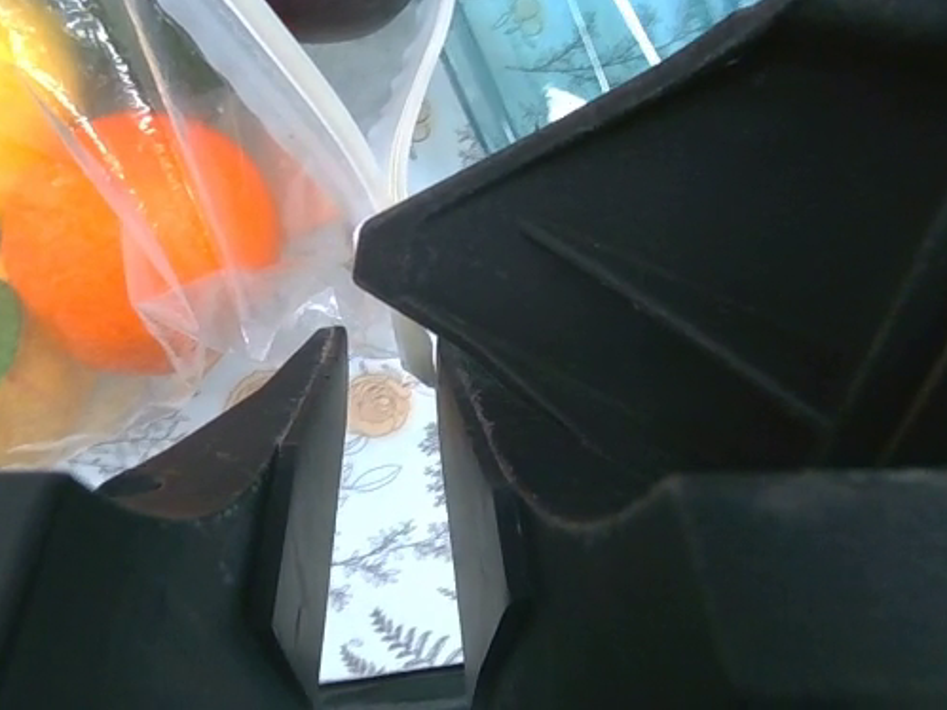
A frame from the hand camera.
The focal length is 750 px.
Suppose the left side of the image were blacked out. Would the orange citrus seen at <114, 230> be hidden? yes
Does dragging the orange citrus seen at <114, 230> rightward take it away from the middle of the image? no
